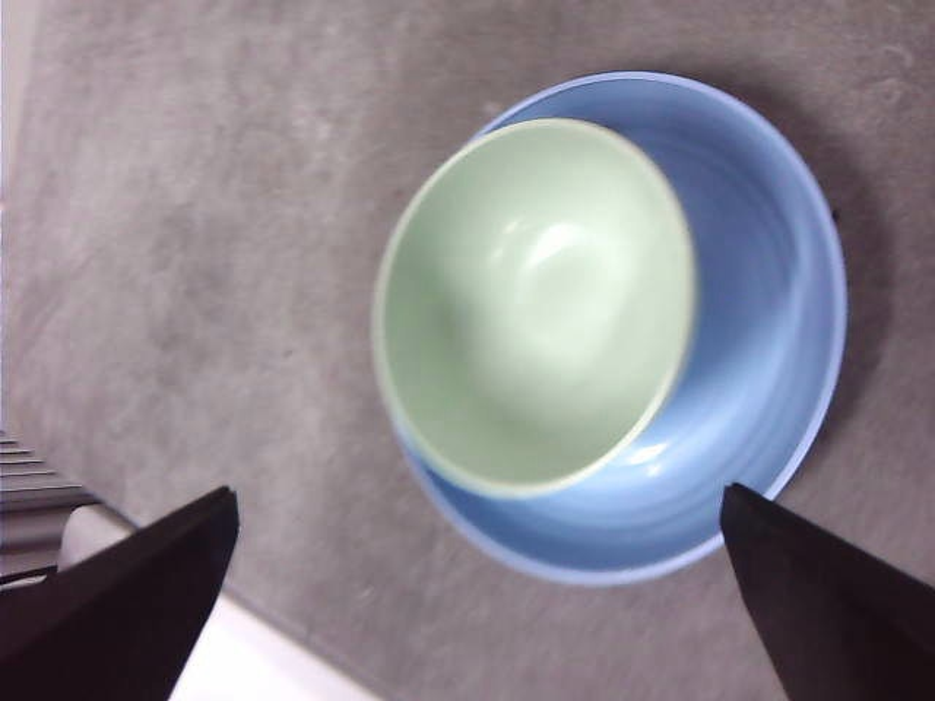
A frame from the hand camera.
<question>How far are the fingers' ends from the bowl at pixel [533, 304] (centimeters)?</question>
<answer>~18.3 cm</answer>
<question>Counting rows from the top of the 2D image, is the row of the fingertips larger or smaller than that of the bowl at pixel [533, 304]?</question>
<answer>larger</answer>
